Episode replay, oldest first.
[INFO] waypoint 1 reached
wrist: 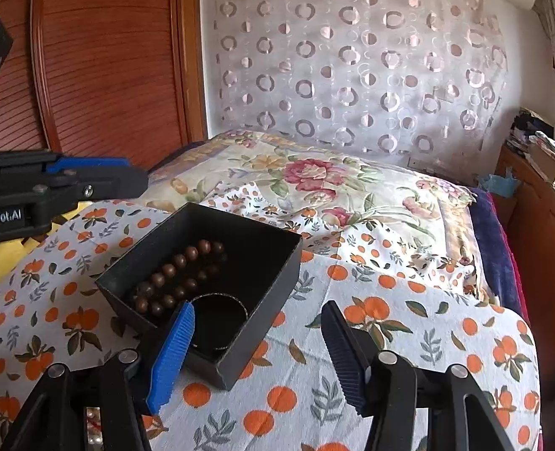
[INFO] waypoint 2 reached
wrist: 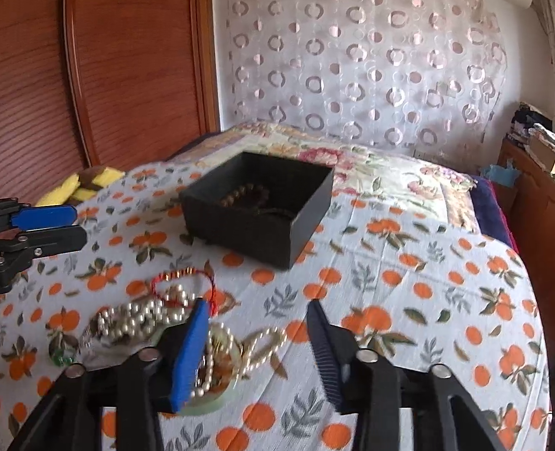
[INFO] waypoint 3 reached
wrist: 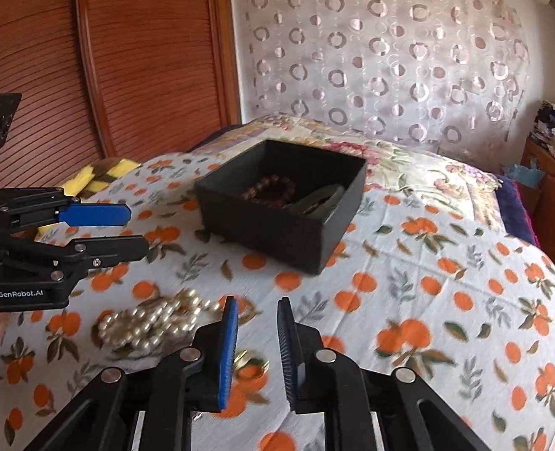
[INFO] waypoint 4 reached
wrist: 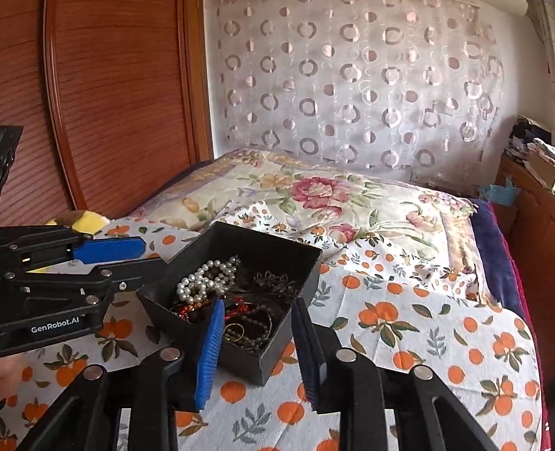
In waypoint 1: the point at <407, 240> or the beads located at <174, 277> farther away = the point at <407, 240>
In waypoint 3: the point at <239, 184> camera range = 283mm
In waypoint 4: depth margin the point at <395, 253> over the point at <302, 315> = 473mm
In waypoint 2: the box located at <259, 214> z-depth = 216mm
